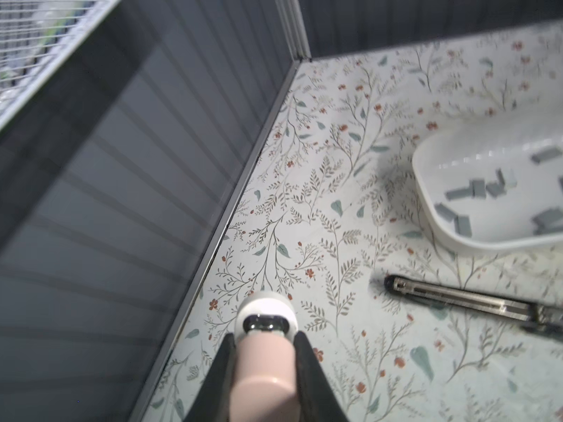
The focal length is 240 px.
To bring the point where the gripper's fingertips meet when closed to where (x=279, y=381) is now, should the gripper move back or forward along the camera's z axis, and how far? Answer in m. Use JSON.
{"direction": "back", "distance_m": 0.025}

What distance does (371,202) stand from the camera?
40.8 centimetres

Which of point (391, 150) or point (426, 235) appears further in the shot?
point (391, 150)

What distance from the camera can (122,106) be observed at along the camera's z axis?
31.1 cm

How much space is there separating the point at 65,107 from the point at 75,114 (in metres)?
0.011

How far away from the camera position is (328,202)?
1.425 ft

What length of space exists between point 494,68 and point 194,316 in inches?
26.39

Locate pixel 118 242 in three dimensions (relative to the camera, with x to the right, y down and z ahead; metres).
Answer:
(-0.246, 0.044, 0.336)

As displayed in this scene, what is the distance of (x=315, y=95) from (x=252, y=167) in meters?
0.224

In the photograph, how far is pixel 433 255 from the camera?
0.343 m

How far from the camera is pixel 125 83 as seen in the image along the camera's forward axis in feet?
1.017

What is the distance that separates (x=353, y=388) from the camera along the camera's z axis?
306 millimetres

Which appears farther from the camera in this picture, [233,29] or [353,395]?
[233,29]

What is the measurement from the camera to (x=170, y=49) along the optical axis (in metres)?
0.360

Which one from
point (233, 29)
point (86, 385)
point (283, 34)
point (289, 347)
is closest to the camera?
point (289, 347)

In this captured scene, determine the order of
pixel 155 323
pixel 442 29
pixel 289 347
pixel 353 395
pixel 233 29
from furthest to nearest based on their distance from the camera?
pixel 442 29 > pixel 233 29 > pixel 155 323 > pixel 353 395 > pixel 289 347

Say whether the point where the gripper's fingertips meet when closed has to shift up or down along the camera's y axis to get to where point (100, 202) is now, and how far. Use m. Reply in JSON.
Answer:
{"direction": "up", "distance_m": 0.061}

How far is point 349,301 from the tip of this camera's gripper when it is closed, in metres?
0.287

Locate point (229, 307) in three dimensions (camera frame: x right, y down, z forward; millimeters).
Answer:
(-92, 157, 407)

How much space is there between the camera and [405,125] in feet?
1.485

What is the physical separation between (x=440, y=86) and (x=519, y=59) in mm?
115

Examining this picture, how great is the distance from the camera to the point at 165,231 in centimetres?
40.7

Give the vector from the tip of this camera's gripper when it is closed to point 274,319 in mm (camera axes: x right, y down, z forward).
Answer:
(5, -10, 1)

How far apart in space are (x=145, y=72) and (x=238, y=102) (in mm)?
217

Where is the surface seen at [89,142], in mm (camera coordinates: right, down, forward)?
(-246, -81, 284)

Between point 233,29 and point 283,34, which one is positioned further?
point 283,34

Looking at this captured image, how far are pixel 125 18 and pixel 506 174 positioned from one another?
21.72 inches
